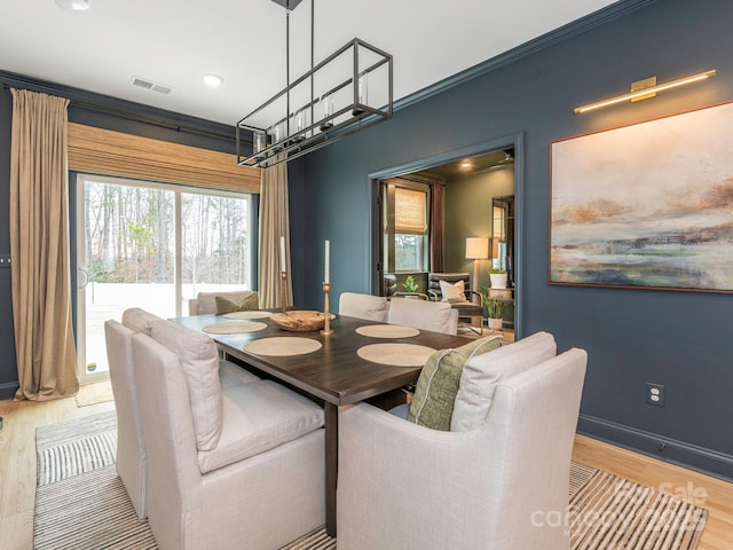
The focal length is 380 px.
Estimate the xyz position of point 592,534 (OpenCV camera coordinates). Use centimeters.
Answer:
(94, 108, 161)

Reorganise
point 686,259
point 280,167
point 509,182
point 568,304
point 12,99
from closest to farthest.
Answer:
1. point 686,259
2. point 568,304
3. point 12,99
4. point 280,167
5. point 509,182

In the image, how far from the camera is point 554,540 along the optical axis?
4.16 feet

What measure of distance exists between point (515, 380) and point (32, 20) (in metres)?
3.43

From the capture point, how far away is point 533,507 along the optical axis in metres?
1.14

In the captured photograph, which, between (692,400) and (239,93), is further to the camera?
(239,93)

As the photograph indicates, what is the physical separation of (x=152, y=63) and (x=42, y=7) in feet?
2.35

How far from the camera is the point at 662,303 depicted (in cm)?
217

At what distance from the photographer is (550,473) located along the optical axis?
3.90 feet

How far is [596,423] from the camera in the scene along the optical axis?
2.44m

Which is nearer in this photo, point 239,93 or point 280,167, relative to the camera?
point 239,93

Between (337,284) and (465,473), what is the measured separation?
11.3ft

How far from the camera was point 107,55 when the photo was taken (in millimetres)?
2836

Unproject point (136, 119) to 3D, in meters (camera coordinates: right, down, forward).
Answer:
(-2.22, -1.50, 3.72)

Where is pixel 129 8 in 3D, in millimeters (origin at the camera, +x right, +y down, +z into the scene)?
(-1411, -1588, 2295)

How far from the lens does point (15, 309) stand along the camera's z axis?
3146 millimetres

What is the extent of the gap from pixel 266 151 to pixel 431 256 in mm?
4427

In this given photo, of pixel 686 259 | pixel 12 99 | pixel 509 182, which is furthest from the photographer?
pixel 509 182

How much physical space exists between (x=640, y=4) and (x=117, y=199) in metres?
4.38

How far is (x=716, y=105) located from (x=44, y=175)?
15.3 ft

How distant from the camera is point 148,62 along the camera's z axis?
9.63 ft

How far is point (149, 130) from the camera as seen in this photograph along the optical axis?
3.81m
